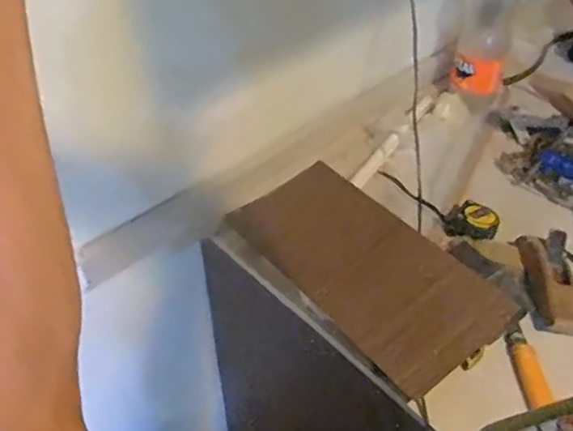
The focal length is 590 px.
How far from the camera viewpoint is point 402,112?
1.074 metres

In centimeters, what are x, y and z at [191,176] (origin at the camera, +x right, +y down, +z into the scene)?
(-16.0, -6.6, 98.9)

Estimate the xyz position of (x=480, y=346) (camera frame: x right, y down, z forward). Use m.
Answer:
(0.260, 0.175, 0.788)

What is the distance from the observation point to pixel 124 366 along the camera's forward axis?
4.249 feet

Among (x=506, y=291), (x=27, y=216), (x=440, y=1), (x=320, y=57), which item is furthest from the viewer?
(x=440, y=1)

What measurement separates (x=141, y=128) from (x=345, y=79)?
1.181 ft

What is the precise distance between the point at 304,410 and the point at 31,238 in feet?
2.869

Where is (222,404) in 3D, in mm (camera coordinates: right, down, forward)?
(-152, 451, 1405)

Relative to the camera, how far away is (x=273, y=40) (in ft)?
3.165

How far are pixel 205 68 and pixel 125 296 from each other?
1.939ft

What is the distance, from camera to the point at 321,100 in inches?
40.85

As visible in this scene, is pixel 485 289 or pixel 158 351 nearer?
pixel 485 289

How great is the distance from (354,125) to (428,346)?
0.449 meters

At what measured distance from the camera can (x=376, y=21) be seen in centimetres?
98.2

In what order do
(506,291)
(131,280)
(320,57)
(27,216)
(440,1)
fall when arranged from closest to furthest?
1. (27,216)
2. (506,291)
3. (320,57)
4. (440,1)
5. (131,280)

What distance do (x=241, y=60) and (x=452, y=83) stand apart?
0.443m

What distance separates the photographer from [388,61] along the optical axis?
1023mm

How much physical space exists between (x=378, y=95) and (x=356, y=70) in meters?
0.063

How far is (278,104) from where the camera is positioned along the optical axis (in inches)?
40.03

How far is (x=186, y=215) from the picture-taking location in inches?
39.75

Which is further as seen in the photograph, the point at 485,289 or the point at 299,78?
the point at 299,78

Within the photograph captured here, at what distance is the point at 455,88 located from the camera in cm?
114.8

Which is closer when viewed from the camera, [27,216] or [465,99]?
[27,216]
